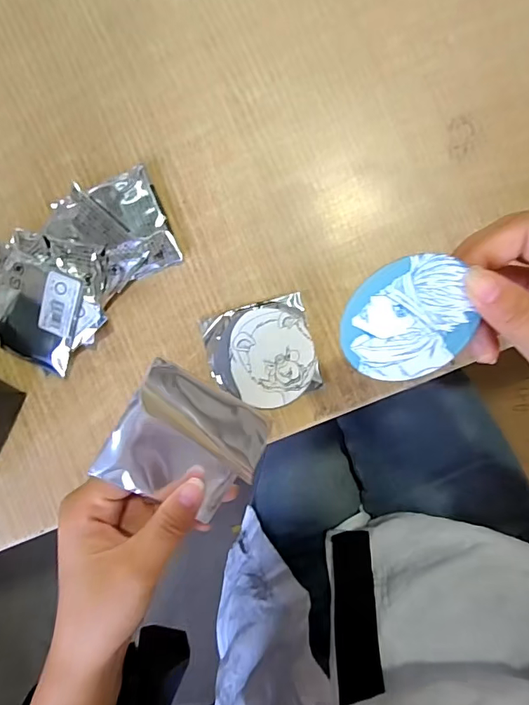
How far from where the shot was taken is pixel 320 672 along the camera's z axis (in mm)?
341

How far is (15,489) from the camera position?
0.312 m

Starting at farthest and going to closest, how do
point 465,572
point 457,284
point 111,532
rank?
point 465,572 > point 111,532 > point 457,284

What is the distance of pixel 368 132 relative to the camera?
29.9 cm

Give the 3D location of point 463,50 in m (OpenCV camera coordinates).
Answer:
(0.127, -0.194, 0.294)

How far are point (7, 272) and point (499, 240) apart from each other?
274mm

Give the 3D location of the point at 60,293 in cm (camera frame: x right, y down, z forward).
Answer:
(-12.6, -3.7, 28.4)

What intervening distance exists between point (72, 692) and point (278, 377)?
19.6cm

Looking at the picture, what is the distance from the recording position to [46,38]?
0.310 metres

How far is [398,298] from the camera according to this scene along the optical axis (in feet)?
0.633

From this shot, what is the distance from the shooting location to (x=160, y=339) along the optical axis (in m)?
0.307

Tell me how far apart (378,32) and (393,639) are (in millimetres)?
424

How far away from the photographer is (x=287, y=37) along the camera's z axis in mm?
301

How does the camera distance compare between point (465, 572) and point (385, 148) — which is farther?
point (465, 572)

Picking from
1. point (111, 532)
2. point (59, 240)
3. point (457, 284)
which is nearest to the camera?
point (457, 284)

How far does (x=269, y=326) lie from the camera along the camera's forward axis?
0.961 feet

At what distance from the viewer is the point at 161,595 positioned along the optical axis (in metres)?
0.971

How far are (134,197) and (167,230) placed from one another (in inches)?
1.15

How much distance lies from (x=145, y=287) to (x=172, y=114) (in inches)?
4.62

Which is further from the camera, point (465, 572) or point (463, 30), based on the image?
point (465, 572)

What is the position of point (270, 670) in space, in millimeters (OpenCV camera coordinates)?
(5, 256, 370)

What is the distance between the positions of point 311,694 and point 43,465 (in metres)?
0.255

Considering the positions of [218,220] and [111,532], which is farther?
[218,220]
